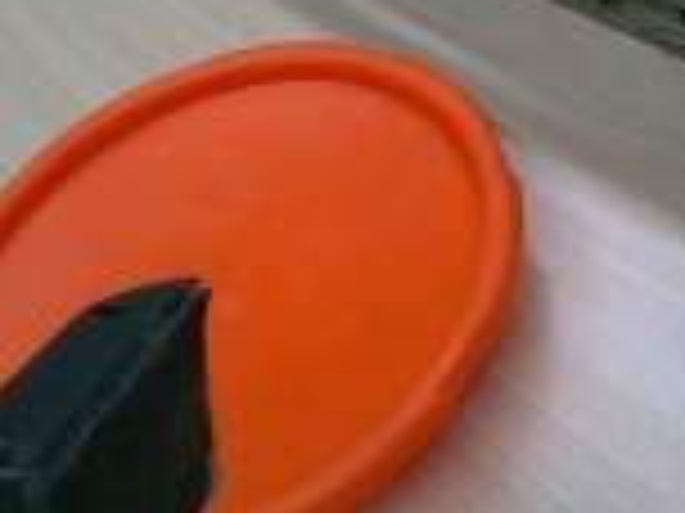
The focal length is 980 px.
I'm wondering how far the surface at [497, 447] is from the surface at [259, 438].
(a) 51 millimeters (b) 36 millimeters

a

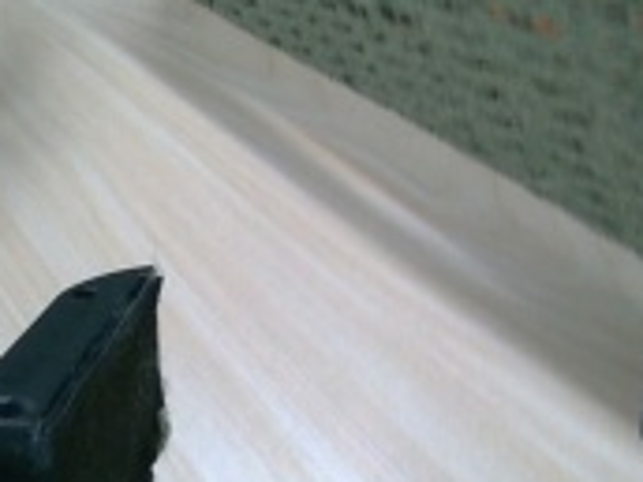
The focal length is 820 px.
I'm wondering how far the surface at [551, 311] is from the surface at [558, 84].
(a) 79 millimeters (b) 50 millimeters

a

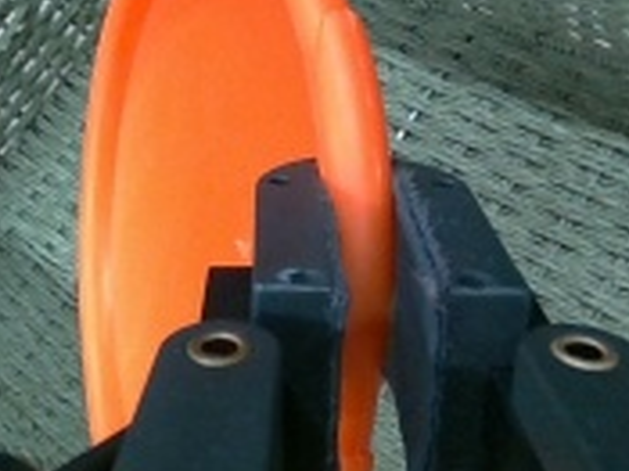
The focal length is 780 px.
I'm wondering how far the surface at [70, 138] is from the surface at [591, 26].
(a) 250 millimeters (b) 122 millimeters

a

